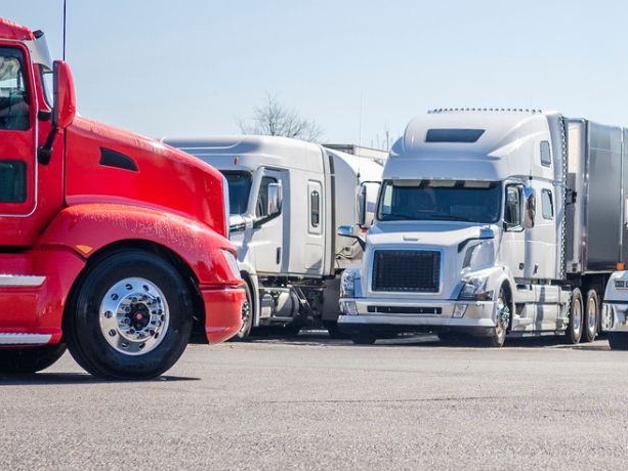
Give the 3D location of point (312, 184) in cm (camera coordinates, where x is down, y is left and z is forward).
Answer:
(-82, 2, 2808)

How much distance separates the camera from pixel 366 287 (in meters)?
25.9

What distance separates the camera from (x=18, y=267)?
13.7m

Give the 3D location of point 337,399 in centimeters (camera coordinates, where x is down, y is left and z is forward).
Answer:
(116, -17, 1227)

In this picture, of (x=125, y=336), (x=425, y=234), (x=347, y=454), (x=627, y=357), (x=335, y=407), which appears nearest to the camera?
(x=347, y=454)

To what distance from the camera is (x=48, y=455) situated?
8457 millimetres

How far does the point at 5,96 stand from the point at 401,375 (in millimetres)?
4427

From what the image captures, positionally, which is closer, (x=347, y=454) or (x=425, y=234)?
(x=347, y=454)

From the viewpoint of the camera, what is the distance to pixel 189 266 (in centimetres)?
1430

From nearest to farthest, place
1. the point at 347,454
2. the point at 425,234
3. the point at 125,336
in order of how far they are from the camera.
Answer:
the point at 347,454 → the point at 125,336 → the point at 425,234

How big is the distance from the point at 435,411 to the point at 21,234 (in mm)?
4192

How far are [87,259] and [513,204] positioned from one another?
12643mm

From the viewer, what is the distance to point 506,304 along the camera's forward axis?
84.4ft

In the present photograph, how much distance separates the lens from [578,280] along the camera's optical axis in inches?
1103

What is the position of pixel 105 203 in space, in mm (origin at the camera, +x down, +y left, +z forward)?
(-263, 1704, 14201)

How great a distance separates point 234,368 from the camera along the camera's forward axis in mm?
16913

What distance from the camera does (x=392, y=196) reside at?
1039 inches

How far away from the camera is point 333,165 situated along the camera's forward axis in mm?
29116

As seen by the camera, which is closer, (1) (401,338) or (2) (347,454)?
(2) (347,454)

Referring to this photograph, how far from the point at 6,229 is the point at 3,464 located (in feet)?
19.5

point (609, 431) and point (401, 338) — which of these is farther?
point (401, 338)

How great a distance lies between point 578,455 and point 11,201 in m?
6.43

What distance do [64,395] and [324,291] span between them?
53.8 ft
